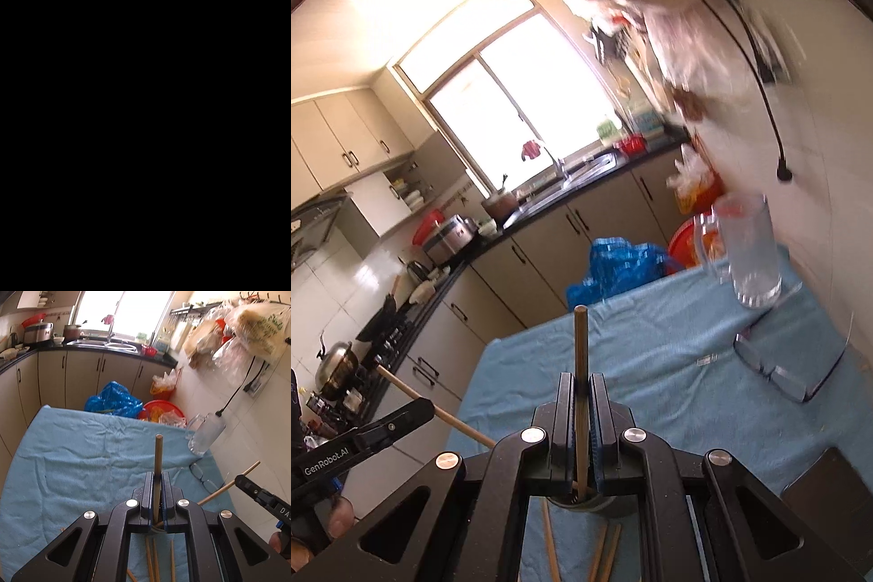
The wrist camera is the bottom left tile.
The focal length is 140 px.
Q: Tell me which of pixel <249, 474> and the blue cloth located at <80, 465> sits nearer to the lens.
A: It looks like the blue cloth located at <80, 465> is nearer.
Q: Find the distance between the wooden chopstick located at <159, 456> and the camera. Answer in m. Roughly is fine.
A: 0.13 meters from the camera.
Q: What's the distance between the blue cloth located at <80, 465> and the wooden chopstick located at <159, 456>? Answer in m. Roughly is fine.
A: roughly 0.27 meters
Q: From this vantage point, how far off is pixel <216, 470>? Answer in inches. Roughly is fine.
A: Roughly 18 inches.
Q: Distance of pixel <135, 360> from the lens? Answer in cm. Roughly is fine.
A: The depth is 115 centimeters.
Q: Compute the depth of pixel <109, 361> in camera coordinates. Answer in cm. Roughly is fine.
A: Somewhere near 111 centimeters.
